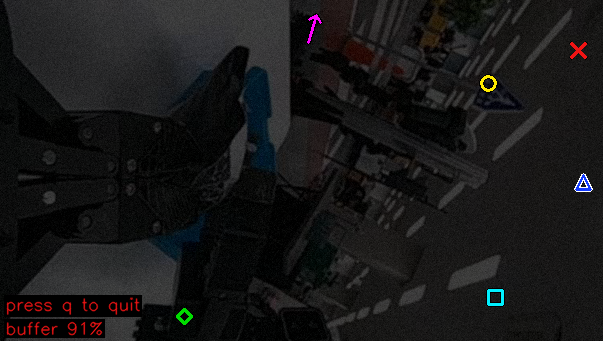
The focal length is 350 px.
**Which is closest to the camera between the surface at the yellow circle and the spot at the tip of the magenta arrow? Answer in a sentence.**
Of the surface at the yellow circle and the spot at the tip of the magenta arrow, the camera is closer to the spot at the tip of the magenta arrow.

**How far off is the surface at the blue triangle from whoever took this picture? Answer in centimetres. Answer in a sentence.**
Relative to the camera, the surface at the blue triangle sits at a depth of 304 cm.

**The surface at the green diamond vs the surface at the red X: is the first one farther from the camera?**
No

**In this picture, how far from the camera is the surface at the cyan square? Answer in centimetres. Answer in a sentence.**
The scene depth at the surface at the cyan square is 341 cm.

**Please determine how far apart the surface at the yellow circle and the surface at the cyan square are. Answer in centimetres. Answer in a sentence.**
The surface at the yellow circle and the surface at the cyan square sit about 220 cm from each other.

